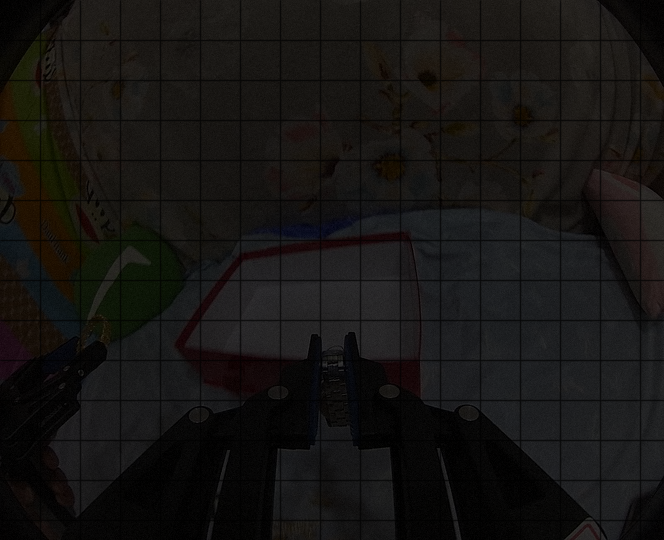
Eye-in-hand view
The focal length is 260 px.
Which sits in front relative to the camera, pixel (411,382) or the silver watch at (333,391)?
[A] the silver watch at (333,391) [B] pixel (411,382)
A
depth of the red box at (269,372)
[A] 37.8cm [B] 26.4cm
B
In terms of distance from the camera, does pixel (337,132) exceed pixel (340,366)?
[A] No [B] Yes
B
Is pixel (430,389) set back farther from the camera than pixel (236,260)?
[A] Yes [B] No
B
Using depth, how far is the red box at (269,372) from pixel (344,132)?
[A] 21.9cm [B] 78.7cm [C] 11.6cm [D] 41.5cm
D
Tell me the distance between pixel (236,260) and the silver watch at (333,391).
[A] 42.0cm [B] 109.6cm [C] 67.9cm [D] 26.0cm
A
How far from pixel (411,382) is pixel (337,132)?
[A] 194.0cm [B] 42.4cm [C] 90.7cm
B
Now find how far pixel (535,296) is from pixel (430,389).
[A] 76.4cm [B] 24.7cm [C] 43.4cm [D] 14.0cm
B
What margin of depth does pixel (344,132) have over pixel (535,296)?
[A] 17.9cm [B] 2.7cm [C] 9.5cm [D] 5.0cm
C
